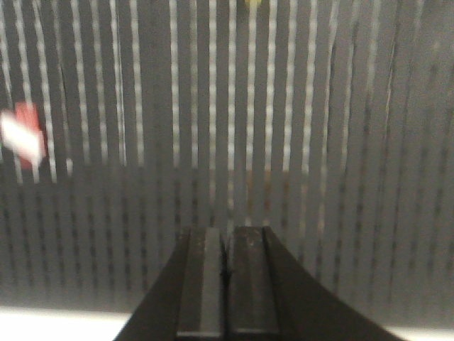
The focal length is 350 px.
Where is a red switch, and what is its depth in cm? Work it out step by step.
Pixel: (22, 135)
Opposite edges: (14, 108), (31, 169)
Apparent size = sqrt((31 - 14)^2 + (169 - 108)^2) = 63 px
Actual size: about 5.6 cm
Distance = focal length * actual size / apparent size = 350 * 5.6 / 63 = 31.1 cm
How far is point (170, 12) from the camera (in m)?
0.292
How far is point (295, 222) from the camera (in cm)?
31.8
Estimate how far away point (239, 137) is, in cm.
30.7
